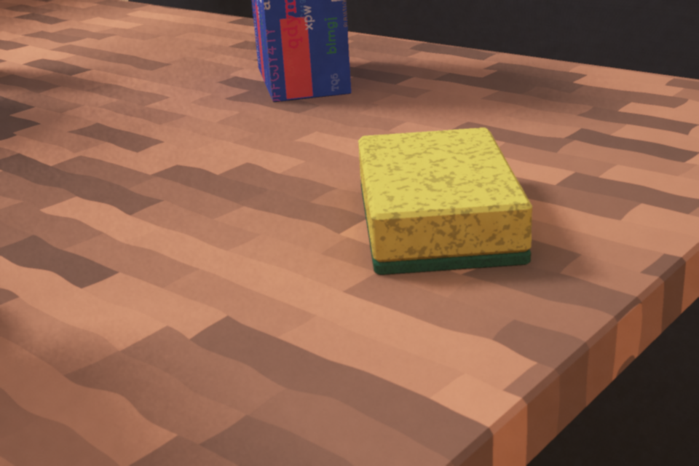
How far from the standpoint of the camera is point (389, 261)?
0.416 meters

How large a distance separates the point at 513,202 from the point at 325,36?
0.284 metres

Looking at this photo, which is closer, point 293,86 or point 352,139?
point 352,139

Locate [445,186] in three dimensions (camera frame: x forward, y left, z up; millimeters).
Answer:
(430, -43, 21)

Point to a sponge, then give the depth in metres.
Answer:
[442,202], 0.413 metres

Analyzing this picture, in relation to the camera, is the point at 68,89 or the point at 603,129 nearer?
the point at 603,129

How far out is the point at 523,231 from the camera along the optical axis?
411mm

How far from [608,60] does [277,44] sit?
39.0 centimetres

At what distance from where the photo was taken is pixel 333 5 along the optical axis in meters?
0.644

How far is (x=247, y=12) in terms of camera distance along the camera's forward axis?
1203mm

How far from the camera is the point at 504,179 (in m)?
0.433

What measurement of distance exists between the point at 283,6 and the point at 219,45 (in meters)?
0.203

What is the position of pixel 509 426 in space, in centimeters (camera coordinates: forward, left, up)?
(32.1, -5.4, -6.5)

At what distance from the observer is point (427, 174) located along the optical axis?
17.50 inches

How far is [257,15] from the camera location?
27.36 inches

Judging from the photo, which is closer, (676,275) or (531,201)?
(676,275)

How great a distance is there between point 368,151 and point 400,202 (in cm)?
6.8

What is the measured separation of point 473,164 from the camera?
0.452 m
